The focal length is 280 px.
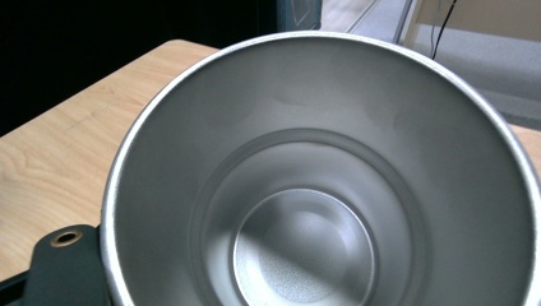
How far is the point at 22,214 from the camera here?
0.299m

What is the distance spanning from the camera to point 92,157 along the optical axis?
0.353m

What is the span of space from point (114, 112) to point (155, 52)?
0.609ft

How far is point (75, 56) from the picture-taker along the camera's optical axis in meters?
1.038

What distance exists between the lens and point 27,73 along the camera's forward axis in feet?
3.054

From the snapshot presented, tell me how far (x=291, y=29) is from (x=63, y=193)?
1550mm

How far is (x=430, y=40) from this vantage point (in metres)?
1.770

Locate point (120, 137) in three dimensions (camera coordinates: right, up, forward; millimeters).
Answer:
(-204, 21, 377)

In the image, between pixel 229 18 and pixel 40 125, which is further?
pixel 229 18

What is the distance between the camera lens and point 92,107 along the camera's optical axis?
427mm

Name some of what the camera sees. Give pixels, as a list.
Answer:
- cup [318, 172]

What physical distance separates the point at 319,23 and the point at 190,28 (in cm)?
103.2

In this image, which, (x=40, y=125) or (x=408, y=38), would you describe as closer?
(x=40, y=125)

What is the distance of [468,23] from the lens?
111.8 cm

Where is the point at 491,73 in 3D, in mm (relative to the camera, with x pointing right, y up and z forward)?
(1268, 454, 1572)

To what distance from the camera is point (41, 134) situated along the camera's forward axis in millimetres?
389

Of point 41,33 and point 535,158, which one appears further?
point 41,33

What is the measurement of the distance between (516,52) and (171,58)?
6.972 ft
